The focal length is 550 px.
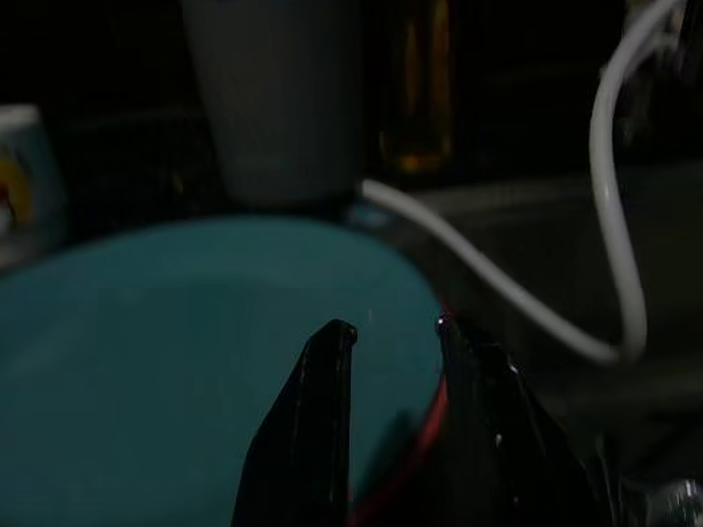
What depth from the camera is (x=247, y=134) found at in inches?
14.45

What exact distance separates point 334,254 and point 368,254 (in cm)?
2.0

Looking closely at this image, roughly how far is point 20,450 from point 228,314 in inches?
3.85

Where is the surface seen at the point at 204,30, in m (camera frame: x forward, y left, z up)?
(0.342, 0.092, 0.147)

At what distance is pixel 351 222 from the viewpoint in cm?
40.3

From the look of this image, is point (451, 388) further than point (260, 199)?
No

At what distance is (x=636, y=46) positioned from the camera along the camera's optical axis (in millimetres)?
306

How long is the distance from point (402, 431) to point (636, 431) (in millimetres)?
400

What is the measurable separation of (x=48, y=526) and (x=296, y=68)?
0.922ft

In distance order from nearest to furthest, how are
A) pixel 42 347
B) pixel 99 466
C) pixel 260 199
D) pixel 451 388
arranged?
pixel 451 388 < pixel 99 466 < pixel 42 347 < pixel 260 199

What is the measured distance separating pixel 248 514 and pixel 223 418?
135 mm

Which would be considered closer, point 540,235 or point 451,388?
point 451,388

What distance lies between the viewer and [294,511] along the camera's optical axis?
0.064 metres

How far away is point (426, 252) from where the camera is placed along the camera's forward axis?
412 mm

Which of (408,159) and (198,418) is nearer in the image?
(198,418)

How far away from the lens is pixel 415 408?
162 millimetres

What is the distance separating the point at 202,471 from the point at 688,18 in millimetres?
438

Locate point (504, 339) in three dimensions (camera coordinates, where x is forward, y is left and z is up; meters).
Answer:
(0.463, -0.132, -0.065)

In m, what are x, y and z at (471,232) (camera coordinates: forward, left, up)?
(0.424, -0.094, 0.024)

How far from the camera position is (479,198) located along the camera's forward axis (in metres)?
0.429

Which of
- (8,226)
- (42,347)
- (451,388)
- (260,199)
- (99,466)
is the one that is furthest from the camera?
(260,199)

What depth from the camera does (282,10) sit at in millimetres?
327

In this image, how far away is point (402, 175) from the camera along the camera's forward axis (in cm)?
43.9
